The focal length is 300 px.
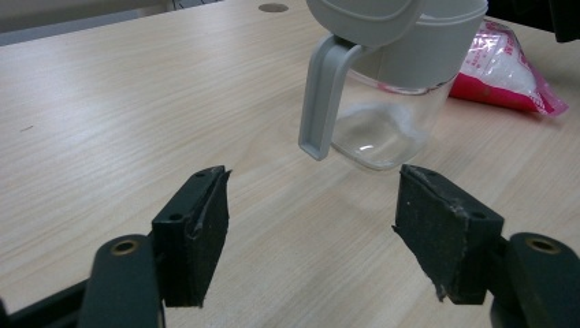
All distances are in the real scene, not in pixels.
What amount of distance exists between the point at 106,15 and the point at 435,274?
1747mm

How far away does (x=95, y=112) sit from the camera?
25.8cm

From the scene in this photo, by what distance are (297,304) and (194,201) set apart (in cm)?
9.5

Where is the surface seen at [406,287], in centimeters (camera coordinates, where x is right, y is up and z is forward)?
(6.0, -6.4, 15.2)

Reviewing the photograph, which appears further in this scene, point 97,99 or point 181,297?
point 97,99

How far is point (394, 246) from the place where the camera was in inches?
6.68

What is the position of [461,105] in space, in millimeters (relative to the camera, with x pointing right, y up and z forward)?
(164, 56, 283)

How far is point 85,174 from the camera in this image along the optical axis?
20.4 cm

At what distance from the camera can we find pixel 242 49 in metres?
0.36

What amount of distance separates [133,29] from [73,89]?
0.16 metres

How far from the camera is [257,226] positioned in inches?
6.98

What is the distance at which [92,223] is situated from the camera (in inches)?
6.89

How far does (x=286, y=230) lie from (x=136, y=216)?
92 mm

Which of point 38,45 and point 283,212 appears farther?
point 38,45

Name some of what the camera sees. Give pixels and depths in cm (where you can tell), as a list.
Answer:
- grey handle (318,103): 17.0 cm
- jug (389,103)
- bag (508,71): 26.2 cm

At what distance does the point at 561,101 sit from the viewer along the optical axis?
0.854 ft

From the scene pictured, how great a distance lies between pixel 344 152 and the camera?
22.5 cm

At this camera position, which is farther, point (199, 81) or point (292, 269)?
point (199, 81)
